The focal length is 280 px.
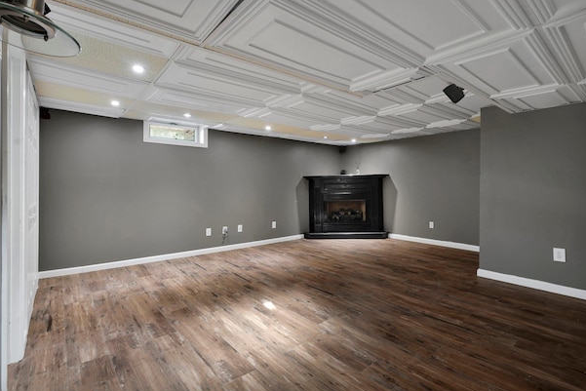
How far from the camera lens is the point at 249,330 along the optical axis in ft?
7.93

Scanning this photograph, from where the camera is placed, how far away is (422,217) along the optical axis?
5.97 meters

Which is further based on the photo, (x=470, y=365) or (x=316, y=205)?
(x=316, y=205)

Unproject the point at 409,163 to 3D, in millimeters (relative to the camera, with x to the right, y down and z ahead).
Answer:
(2601, -714, 6221)

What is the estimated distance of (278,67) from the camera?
2.40 m

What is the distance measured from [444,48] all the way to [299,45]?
1.04 meters

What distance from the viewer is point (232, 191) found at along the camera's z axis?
5484 mm

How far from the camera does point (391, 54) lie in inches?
82.2

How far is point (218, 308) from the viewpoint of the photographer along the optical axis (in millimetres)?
2846

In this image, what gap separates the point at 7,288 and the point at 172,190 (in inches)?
124

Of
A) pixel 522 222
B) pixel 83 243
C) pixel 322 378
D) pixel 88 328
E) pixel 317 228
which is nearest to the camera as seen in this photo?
pixel 322 378

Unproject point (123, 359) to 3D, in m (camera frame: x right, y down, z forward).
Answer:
(-1.22, 1.18, 2.04)

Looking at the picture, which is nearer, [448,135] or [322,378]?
[322,378]

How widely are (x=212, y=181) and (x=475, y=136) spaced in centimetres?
499

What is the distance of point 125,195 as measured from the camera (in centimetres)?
436

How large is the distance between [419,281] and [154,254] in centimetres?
402

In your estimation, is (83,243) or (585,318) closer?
(585,318)

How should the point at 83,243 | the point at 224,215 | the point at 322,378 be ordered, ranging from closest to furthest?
the point at 322,378
the point at 83,243
the point at 224,215

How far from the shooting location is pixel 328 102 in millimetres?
3407

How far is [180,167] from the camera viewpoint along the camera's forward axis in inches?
192

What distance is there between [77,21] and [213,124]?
295cm

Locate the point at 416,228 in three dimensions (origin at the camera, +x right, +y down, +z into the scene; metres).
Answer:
(2.72, 0.73, 6.07)

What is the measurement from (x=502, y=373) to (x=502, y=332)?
625 mm
